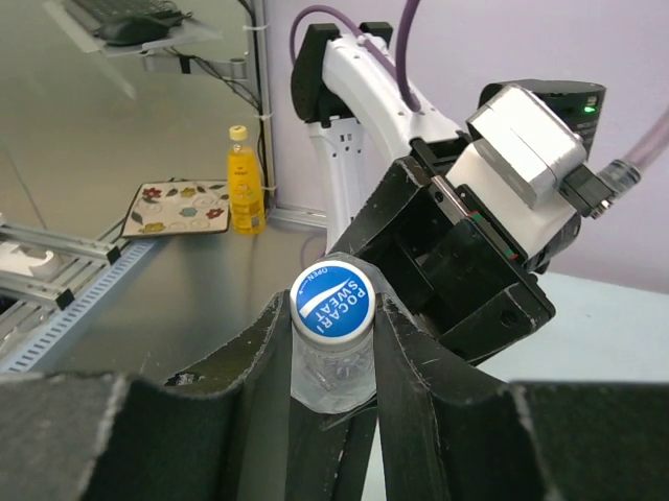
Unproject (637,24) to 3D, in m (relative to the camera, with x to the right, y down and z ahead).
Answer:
(0.431, -0.331, 0.586)

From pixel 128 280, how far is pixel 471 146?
71.9 cm

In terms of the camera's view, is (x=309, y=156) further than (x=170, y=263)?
Yes

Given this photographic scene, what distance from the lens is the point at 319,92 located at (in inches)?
18.05

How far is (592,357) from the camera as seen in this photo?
0.646 m

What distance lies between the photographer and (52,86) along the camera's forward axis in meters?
0.966

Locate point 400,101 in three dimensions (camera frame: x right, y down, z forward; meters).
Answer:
(0.055, -0.134, 0.360)

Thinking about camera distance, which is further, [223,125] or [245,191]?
[223,125]

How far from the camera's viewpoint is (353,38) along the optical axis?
426 millimetres

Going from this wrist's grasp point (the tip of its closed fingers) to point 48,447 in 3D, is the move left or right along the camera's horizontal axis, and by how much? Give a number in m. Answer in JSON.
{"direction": "left", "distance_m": 0.021}

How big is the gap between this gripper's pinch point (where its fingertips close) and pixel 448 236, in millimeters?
85

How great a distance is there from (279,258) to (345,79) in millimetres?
464

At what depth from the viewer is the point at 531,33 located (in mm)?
624

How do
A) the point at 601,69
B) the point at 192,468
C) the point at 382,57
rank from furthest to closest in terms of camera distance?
1. the point at 601,69
2. the point at 382,57
3. the point at 192,468

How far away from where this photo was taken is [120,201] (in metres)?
0.987

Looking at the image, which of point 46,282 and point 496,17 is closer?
point 496,17

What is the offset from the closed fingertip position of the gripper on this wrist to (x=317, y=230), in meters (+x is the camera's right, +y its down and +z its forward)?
(-0.046, -0.066, 0.737)

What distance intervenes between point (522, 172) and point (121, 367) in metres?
0.630

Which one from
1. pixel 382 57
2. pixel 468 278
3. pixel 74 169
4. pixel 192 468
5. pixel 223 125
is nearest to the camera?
pixel 192 468

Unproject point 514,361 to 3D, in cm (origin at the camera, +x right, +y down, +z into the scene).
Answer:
(27.4, 17.0, 63.4)

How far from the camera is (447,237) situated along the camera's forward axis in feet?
0.682

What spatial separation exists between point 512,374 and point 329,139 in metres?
0.441

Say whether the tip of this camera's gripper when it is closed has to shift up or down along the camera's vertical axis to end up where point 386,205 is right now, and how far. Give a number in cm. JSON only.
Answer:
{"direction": "up", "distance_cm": 4.3}

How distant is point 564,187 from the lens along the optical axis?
156 mm

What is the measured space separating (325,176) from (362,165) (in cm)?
5.0

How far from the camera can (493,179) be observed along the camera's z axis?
19.4cm

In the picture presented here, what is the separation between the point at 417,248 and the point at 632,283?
82.9 centimetres
